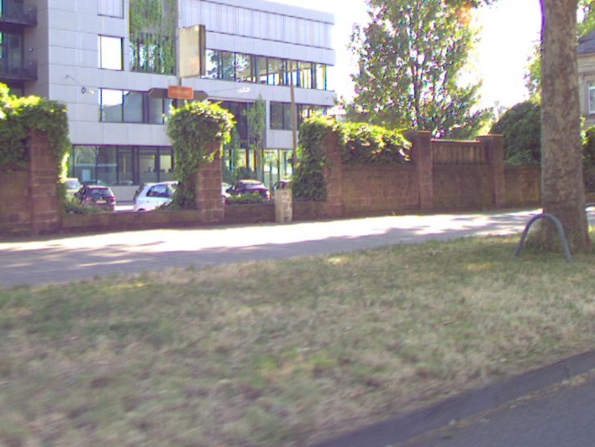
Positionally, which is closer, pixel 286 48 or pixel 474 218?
pixel 474 218

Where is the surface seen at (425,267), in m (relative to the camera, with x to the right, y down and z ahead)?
(1.69, 0.55, 11.87)

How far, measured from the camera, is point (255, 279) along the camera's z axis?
1083cm

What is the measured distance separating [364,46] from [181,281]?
4173 centimetres

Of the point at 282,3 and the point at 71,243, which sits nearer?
the point at 71,243

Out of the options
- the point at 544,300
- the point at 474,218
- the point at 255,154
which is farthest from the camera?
the point at 255,154

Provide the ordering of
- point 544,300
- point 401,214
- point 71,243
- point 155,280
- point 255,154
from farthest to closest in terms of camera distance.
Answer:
point 255,154 > point 401,214 > point 71,243 > point 155,280 > point 544,300

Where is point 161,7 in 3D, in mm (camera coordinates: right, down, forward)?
(-10457, -15991, 62942)

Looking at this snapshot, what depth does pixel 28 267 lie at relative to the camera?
1156 centimetres

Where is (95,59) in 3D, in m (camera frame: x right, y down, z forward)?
(-14.43, -11.31, 58.04)

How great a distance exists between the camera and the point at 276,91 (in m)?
72.7

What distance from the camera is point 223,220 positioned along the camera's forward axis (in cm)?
2041

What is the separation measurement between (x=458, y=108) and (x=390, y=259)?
3684 centimetres

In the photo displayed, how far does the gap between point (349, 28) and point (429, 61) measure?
16.7 ft

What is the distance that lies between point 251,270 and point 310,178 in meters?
12.0

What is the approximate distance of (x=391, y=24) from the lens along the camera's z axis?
51424 millimetres

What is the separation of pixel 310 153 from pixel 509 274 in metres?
13.1

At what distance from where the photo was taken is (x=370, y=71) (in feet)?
164

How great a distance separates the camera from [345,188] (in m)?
24.2

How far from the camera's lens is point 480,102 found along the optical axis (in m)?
50.3

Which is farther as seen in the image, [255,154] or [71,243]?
[255,154]

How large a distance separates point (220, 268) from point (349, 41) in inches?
1582

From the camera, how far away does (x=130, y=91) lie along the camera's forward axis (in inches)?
2389
